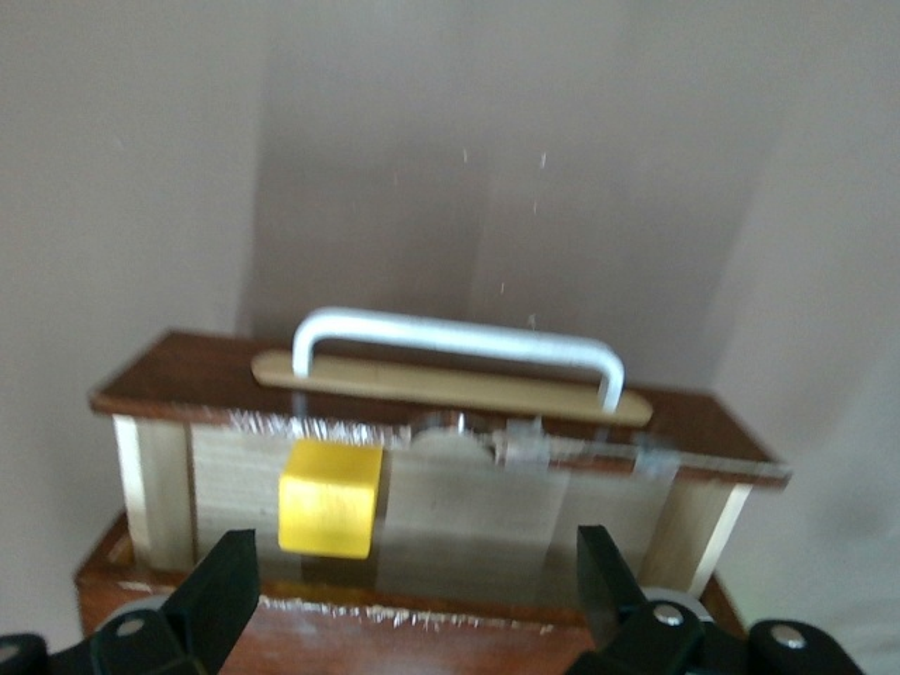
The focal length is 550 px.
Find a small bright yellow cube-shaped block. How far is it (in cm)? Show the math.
Pixel: (329, 478)
Edge pixels: (280, 493), (376, 504)
Apparent span = √((376 − 280)² + (504 − 493)²) = 97 px
Actual span ≈ 4.9 cm
Depth = focal length × actual span / apparent span = 550 × 4.9 / 97 = 27.8 cm
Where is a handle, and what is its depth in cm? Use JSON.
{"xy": [329, 322], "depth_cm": 25.8}
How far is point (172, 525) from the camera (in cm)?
30.8
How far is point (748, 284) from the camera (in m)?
0.418
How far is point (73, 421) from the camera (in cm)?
44.5
